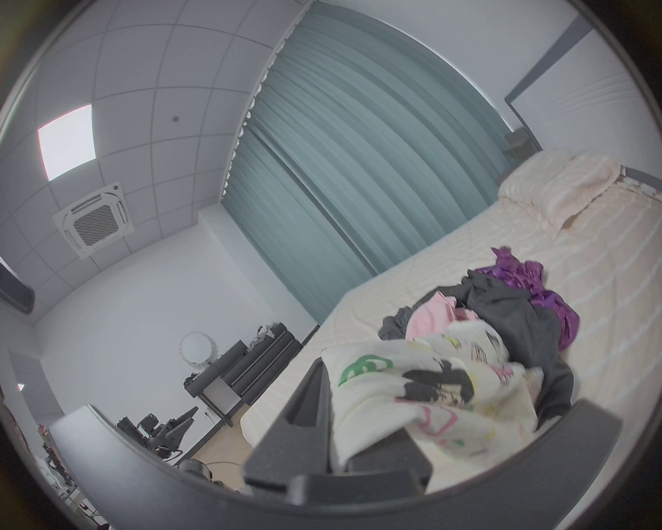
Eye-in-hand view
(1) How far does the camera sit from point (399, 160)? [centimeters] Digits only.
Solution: 128.3
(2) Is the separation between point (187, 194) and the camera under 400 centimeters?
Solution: yep
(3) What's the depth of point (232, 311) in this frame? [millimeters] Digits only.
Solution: 2614
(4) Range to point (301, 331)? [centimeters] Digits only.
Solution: 282.4
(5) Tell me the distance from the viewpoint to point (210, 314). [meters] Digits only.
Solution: 2.382
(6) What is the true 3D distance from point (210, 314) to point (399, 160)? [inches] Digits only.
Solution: 122.9
